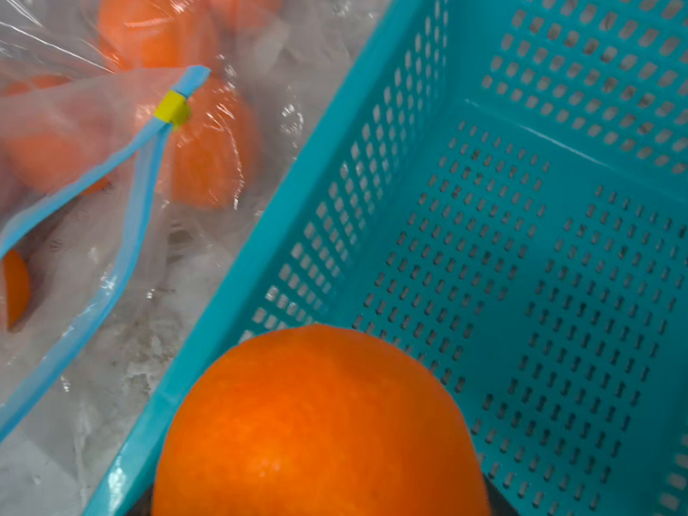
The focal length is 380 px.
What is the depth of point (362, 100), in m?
0.17
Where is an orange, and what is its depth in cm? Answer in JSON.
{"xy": [320, 486], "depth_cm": 6.1}
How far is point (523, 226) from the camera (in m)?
0.25
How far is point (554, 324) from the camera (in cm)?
23.6
